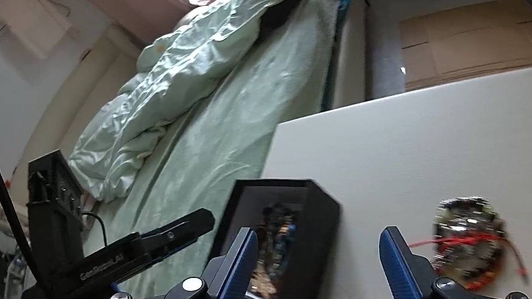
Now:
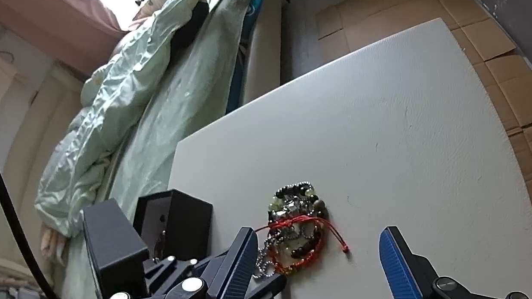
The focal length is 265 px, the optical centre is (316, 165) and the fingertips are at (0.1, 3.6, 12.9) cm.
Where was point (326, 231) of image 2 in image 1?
[504, 253]
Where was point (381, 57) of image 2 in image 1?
out of view
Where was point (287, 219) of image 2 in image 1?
[466, 237]
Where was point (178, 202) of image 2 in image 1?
[315, 196]
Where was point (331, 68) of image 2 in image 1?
[477, 84]
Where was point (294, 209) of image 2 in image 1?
[475, 227]
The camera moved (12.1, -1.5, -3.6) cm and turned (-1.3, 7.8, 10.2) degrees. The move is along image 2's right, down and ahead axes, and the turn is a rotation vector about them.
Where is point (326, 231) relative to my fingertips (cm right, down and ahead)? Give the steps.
Match in image 1: (504, 253)
Lens distortion: too large to triangulate
Depth by eye ≈ 21.2 cm
Right of the camera = (x - centre x) · depth / focal length = (326 - 316) · 21.2 / 265 = 0.8 cm
Down from the camera = (y - centre y) · depth / focal length = (231 - 165) · 21.2 / 265 = 5.3 cm
From the fingertips = (right, down, depth) - fingertips = (0.8, 5.3, 21.2) - (0.1, 3.6, 12.9) = (0.7, 1.7, 8.3) cm
Is that point where the fingertips would close? no
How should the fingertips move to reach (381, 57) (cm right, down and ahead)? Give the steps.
Match in image 1: out of view, so can't triangulate
Depth by eye ≈ 24.9 cm
Right of the camera ≈ 6.6 cm
Down from the camera ≈ -11.1 cm
From the fingertips = (right, down, depth) - fingertips = (6.6, -11.1, 24.9) - (0.1, 3.6, 12.9) = (6.5, -14.7, 12.0) cm
Is that point where the fingertips would close? no
